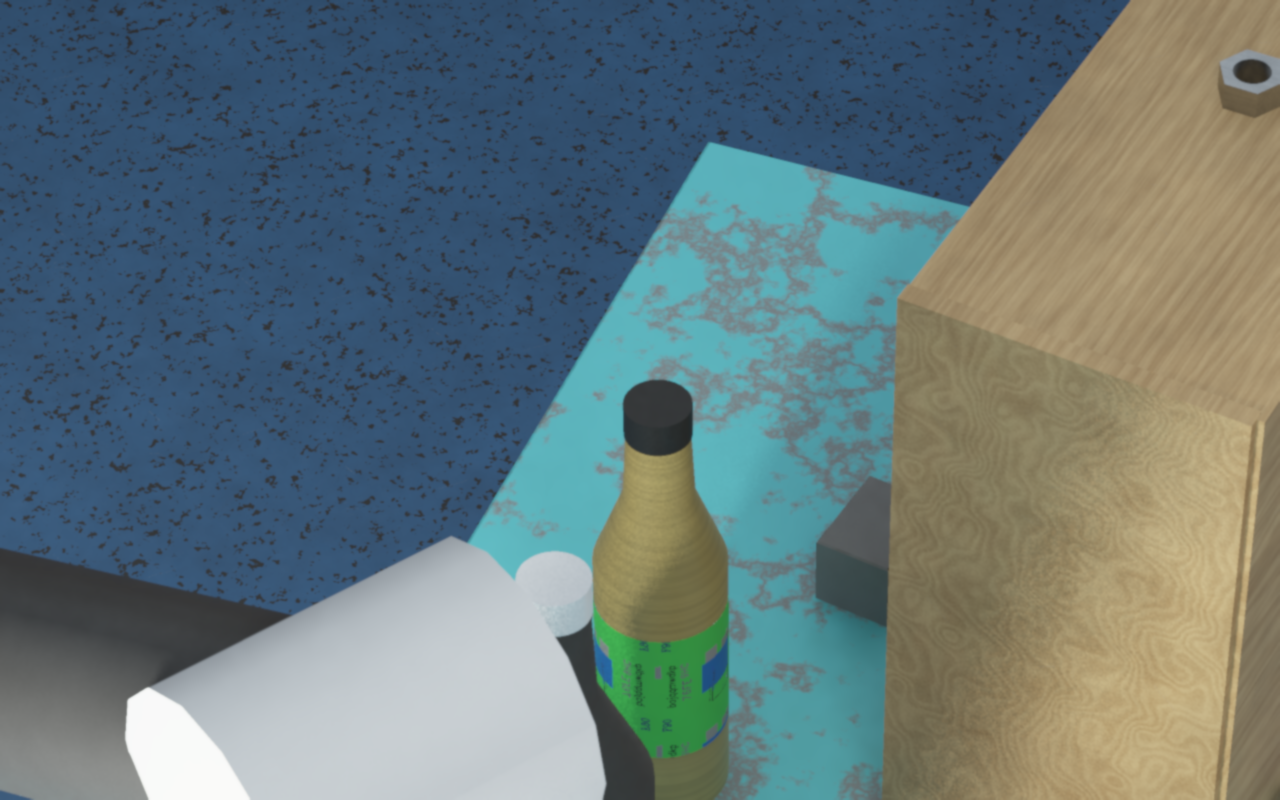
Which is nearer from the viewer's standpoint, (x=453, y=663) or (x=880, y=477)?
(x=453, y=663)

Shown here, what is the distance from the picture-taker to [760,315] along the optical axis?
2426 millimetres

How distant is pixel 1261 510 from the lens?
6.328 feet

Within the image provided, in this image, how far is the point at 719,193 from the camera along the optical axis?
2494 millimetres

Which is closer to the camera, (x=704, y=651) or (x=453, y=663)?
(x=453, y=663)

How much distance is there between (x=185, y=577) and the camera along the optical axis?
10.893 ft

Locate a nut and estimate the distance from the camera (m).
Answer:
(1249, 83), 2.038 m

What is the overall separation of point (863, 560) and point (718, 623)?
0.15 m

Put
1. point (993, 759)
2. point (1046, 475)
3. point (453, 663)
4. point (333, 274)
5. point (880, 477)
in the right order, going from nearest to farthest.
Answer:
1. point (453, 663)
2. point (1046, 475)
3. point (993, 759)
4. point (880, 477)
5. point (333, 274)

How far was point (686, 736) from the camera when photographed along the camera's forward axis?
214.6cm

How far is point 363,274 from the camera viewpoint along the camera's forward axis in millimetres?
3546

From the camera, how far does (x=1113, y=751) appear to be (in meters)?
2.05

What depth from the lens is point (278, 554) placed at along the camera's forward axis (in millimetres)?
3335

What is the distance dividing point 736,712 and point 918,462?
26.8 cm

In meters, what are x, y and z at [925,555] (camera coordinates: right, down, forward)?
(0.121, 0.066, 2.032)

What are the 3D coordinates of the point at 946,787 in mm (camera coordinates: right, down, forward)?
(136, 172, 2122)

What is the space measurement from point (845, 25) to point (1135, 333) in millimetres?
1844

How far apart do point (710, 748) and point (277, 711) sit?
690mm
